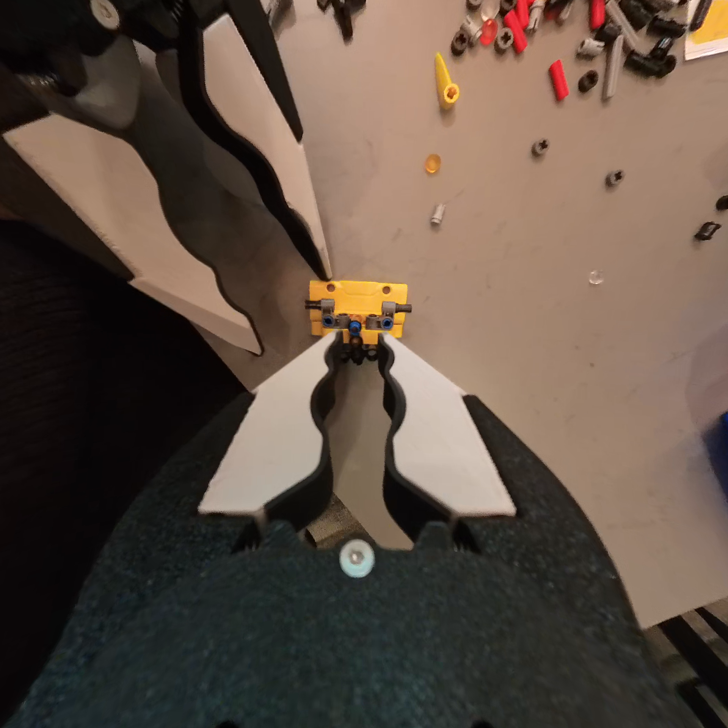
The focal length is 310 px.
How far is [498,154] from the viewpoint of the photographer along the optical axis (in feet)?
0.533

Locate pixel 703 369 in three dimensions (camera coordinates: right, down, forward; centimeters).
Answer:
(22.9, 0.4, 20.6)

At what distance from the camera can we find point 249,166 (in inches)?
5.06

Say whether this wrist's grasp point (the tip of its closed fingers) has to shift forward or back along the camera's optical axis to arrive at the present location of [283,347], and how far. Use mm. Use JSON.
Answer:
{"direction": "forward", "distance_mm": 41}

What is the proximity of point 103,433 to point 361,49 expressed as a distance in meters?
0.231

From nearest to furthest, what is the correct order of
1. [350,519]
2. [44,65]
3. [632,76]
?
[44,65] < [632,76] < [350,519]

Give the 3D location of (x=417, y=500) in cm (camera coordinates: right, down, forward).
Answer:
(1.2, 3.1, 6.9)

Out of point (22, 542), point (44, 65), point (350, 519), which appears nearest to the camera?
point (44, 65)

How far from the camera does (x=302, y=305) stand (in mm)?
186

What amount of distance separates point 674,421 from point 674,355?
52 mm

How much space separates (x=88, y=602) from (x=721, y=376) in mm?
329

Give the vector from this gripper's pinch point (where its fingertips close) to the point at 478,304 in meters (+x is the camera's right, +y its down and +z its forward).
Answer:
(0.071, -0.022, 0.036)

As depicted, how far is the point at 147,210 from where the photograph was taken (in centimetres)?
9.7

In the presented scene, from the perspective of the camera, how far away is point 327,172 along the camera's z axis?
0.163m

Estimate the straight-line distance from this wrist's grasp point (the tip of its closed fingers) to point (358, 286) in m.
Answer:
0.031

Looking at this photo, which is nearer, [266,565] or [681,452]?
[266,565]

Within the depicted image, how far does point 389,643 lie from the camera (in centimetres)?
4.3

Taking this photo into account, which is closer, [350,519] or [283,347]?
[283,347]

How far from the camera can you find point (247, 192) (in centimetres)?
16.4

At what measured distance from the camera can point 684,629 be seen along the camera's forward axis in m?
1.012

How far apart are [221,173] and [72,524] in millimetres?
188

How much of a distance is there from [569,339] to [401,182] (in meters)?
0.143

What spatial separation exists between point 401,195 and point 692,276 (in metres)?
0.184

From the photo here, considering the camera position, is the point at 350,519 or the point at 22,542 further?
the point at 350,519

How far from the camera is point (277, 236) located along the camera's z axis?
173 millimetres

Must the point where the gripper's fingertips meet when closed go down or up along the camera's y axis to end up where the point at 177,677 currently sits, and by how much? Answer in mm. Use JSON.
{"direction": "down", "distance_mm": 55}

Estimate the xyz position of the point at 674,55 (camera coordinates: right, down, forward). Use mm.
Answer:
(152, -152, 150)
